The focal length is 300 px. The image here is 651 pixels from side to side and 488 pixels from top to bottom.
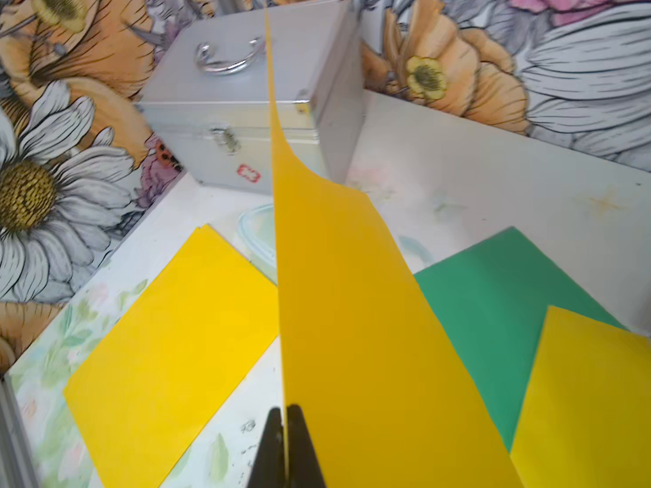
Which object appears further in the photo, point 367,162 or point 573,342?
point 367,162

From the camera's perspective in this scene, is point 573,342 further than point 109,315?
No

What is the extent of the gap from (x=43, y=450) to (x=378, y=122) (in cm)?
63.6

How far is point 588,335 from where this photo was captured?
0.305m

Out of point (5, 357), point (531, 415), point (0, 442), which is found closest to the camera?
point (531, 415)

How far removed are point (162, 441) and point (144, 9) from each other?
0.577m

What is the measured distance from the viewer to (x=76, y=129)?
408mm

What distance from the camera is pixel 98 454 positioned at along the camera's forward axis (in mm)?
333

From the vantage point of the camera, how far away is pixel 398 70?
1.465 feet

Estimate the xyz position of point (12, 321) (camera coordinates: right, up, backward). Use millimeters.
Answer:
(-519, -119, -421)

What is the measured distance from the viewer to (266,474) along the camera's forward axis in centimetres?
6.5

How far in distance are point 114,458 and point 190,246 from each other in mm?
271

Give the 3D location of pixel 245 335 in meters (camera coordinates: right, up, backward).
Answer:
(-0.102, -0.107, -0.361)

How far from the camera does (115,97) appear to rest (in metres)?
0.436

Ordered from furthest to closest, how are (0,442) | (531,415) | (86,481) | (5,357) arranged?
1. (5,357)
2. (0,442)
3. (86,481)
4. (531,415)

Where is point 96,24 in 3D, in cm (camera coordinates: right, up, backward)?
(-33.0, 29.5, -38.9)

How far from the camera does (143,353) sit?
0.379m

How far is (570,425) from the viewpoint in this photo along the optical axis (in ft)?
0.917

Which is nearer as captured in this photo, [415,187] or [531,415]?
[531,415]

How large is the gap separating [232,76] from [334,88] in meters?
0.116

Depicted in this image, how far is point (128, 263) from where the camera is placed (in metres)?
0.457

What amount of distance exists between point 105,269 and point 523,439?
586mm

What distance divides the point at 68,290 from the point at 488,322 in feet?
2.093
